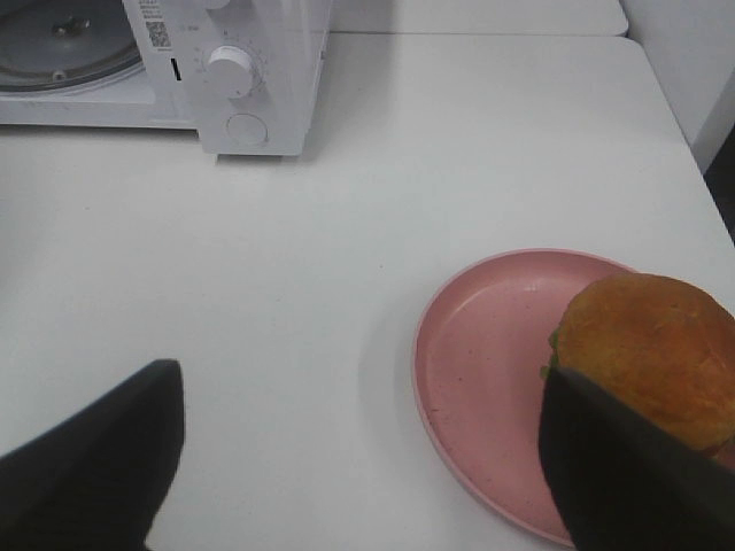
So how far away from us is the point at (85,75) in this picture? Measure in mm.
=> About 527 mm from the camera.
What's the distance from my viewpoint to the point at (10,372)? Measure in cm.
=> 39.3 cm, roughly.
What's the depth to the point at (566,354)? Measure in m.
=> The depth is 0.314 m.
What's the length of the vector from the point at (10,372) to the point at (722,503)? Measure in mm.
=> Roughly 431 mm.
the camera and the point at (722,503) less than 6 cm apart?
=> no
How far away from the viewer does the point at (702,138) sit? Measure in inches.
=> 20.9 in.
